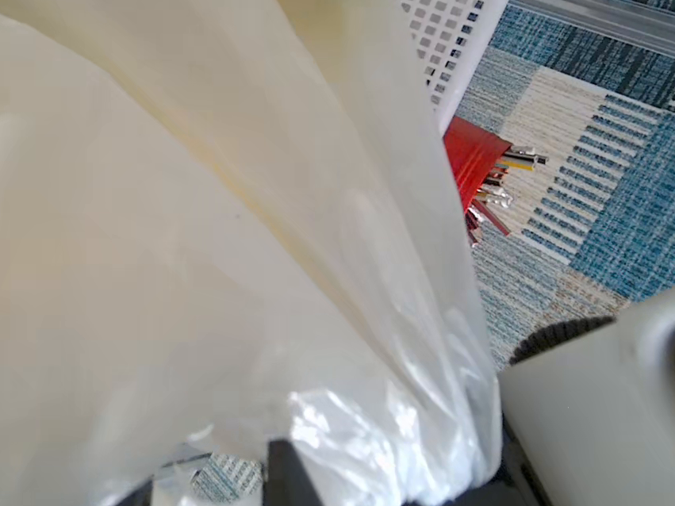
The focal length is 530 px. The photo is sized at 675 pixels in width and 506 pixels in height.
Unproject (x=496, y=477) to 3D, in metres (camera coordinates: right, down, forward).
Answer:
(0.037, 0.052, 0.158)

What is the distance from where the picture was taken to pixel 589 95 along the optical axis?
782 millimetres

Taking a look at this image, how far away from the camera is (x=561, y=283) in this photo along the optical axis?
753mm

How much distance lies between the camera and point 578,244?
0.76 m

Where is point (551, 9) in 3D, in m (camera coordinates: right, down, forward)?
(0.293, -0.328, 0.804)

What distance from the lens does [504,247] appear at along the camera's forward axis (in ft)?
2.55

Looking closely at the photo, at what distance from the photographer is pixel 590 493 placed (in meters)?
0.15

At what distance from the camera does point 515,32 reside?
82.4cm

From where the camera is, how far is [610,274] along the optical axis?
0.74m

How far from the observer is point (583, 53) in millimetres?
794

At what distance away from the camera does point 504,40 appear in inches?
32.53

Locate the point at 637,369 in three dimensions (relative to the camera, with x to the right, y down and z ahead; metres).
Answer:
(0.064, 0.023, 0.143)
